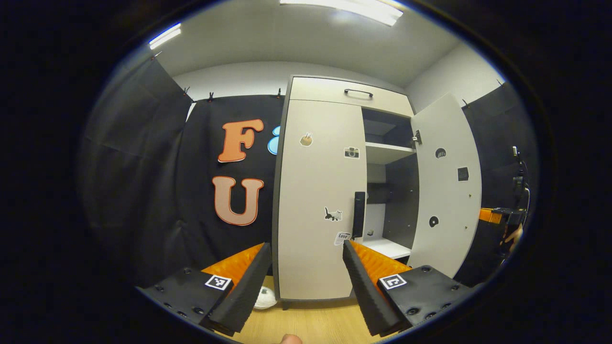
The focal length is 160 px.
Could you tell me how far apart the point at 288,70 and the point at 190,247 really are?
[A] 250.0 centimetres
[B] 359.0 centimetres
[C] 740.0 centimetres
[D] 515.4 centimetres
A

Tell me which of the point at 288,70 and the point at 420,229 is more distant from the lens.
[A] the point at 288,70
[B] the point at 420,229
A

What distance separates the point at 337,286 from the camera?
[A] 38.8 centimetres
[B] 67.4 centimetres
A

